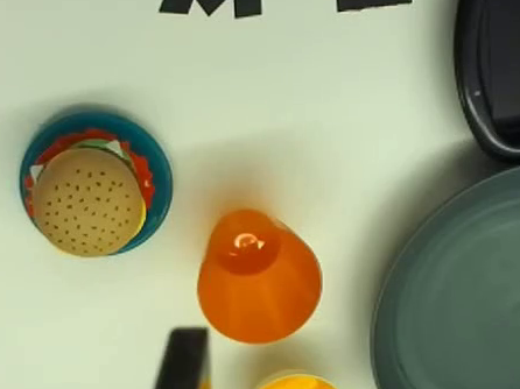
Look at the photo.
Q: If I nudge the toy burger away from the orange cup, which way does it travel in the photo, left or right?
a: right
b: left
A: b: left
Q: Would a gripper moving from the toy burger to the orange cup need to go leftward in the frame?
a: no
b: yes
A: a: no
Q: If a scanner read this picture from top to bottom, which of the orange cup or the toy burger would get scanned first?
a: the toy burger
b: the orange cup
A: a: the toy burger
